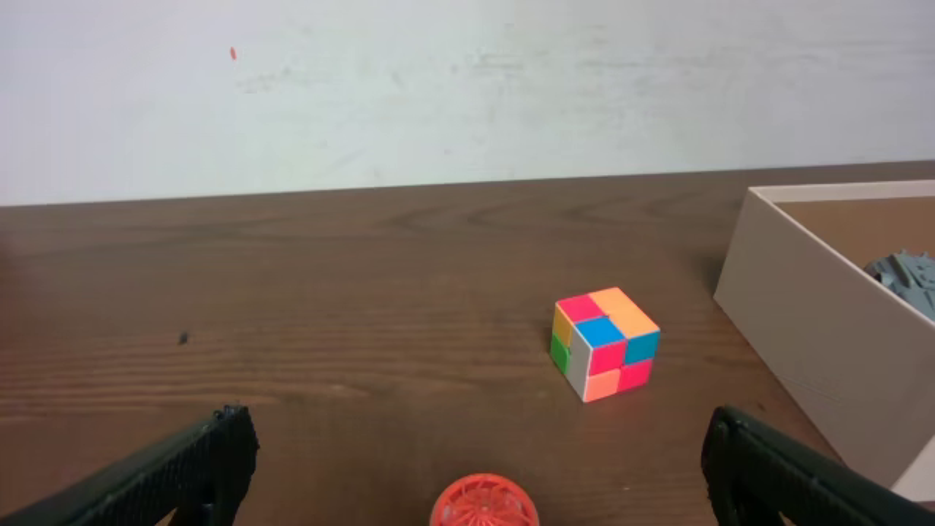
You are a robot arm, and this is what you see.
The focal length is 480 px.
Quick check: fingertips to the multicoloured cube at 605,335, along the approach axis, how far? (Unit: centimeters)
17
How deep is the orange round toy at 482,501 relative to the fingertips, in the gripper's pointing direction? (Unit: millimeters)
84
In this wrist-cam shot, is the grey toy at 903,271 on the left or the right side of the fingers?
right
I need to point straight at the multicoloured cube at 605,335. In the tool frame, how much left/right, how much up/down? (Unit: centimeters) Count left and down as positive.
(-8, 10)
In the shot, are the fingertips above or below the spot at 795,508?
above
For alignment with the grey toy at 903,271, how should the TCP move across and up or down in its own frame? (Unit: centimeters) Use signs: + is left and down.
(-28, 7)
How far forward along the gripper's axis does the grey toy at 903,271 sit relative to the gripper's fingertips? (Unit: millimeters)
205
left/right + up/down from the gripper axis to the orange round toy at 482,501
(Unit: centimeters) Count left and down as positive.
(-1, 13)
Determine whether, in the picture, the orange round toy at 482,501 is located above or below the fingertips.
below
